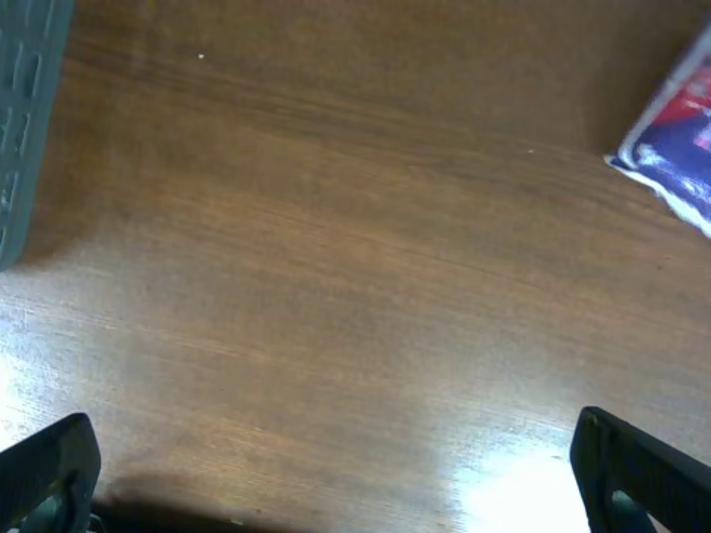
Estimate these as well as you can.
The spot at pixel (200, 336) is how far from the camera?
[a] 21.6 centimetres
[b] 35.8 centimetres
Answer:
[b] 35.8 centimetres
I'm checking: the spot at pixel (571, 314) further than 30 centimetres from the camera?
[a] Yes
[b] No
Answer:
[a] Yes
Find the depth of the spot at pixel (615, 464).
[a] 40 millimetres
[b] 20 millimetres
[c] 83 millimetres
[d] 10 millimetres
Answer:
[c] 83 millimetres
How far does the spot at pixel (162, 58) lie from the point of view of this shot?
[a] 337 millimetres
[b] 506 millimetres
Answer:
[a] 337 millimetres
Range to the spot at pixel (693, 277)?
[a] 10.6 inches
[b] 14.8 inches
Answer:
[b] 14.8 inches
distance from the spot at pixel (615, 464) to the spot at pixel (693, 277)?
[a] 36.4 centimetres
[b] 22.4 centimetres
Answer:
[a] 36.4 centimetres
